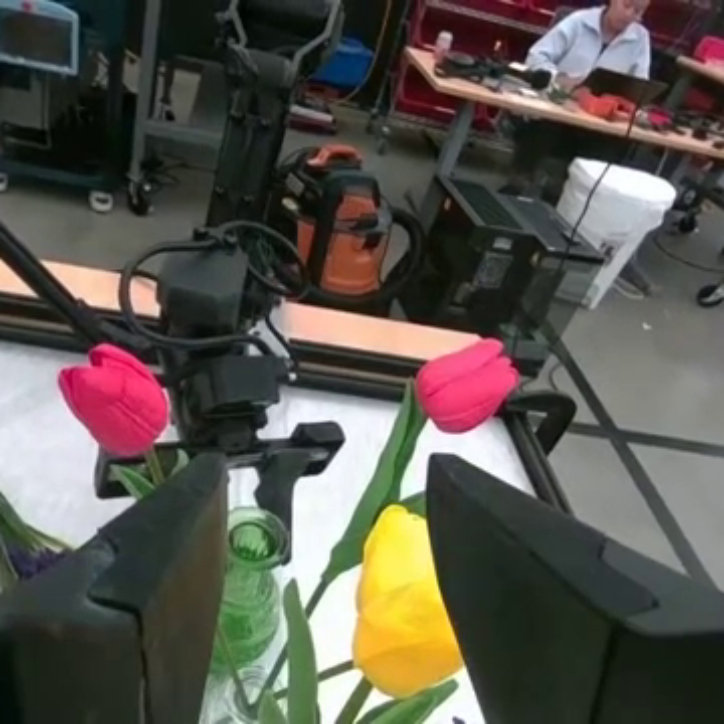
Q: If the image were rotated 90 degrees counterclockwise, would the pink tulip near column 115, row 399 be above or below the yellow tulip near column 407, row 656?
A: Below
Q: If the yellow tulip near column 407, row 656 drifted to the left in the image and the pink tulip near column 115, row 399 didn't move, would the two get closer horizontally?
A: Yes
